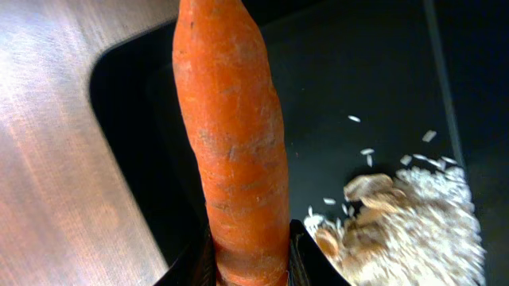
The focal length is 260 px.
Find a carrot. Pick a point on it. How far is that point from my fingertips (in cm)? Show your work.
Where the fingertips would meet: pixel (252, 235), depth ≈ 9.5 cm
Carrot: pixel (228, 100), depth ≈ 6.4 cm
Forward = object depth - fingertip depth = 6.4 - 9.5 = -3.1 cm
Right of the fingertips ≈ -0.6 cm
Down from the fingertips ≈ -4.4 cm
Straight-line distance = √(forward² + right² + down²) = √((-3.1)² + (-0.6)² + (-4.4)²) = 5.4 cm
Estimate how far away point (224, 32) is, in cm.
6.1
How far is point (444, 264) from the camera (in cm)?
16.3
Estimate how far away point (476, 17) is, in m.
0.13
